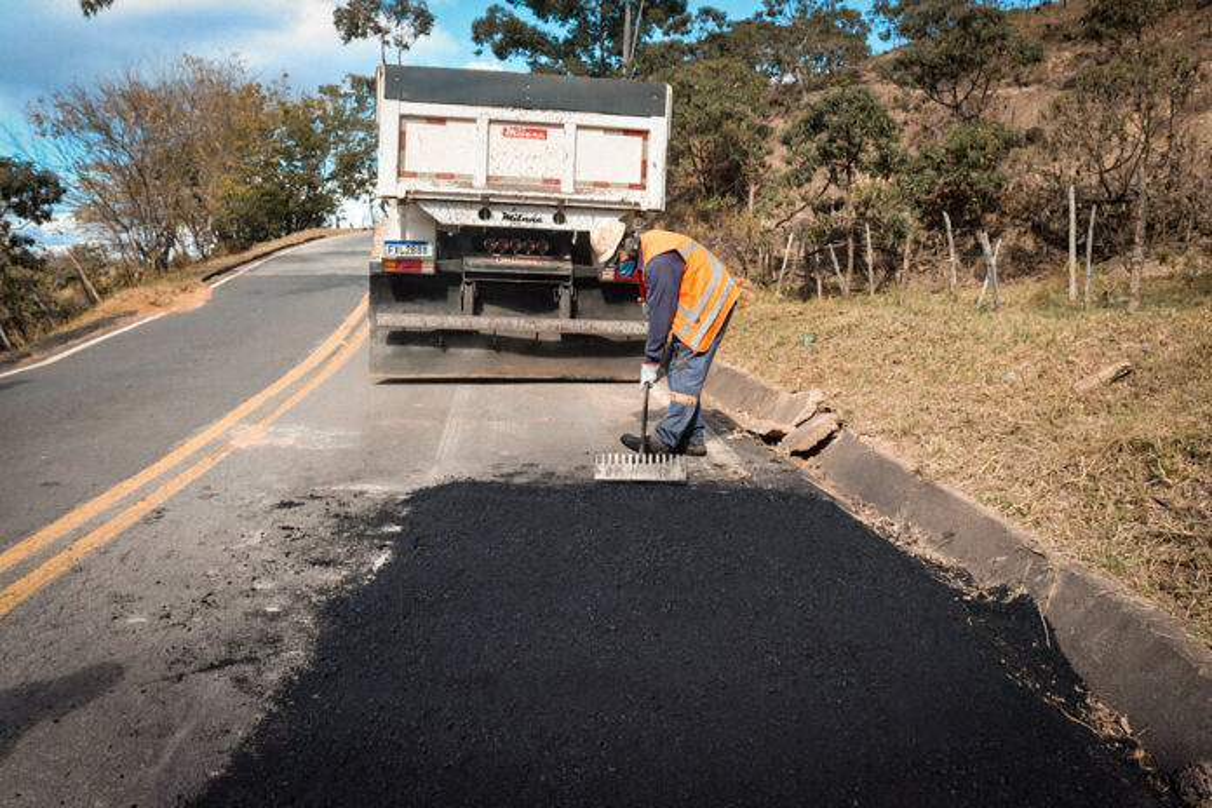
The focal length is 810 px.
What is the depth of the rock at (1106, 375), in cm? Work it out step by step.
Opposite edges: (1074, 391), (1132, 364)
True size: about 42.4 cm
Size in pixels = sqrt((1132 - 1074)^2 + (391 - 364)^2) = 64 px
Distance = focal length * true size / size in pixels = 810 * 42.4 / 64 = 536.6 cm
